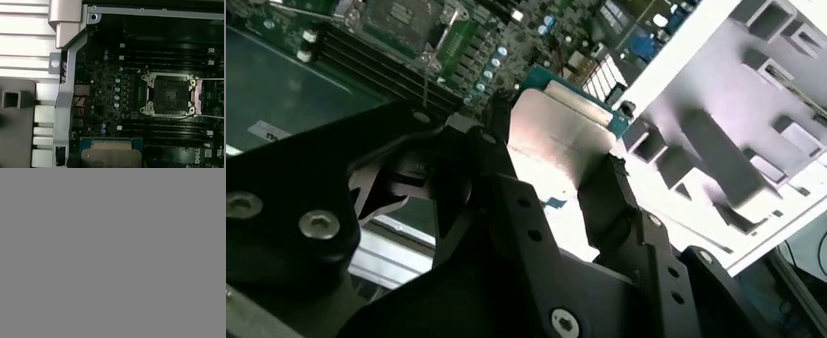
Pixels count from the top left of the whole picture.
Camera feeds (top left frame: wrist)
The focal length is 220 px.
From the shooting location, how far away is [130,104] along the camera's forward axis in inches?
14.62

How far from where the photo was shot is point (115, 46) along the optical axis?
1.223 feet

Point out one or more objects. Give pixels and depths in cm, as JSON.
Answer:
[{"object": "socket", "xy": [168, 94], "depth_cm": 37.7}]

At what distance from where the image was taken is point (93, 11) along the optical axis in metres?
0.226

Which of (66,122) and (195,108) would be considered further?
(195,108)

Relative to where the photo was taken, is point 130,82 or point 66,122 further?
point 130,82

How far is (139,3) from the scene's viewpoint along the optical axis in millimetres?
227

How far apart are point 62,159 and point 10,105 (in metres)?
0.186

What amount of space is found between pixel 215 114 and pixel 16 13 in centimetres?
39.6

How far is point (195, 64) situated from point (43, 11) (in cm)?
28.5

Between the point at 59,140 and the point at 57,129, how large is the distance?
0.011 m

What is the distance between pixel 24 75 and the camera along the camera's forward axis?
386 millimetres

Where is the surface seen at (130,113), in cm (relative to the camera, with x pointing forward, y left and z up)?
(37.3, -3.0, -4.9)

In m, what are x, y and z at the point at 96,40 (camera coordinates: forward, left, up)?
(0.373, 0.027, 0.075)

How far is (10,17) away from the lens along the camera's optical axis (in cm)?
38.8

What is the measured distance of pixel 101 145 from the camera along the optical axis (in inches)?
6.11

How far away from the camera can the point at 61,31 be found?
8.85 inches
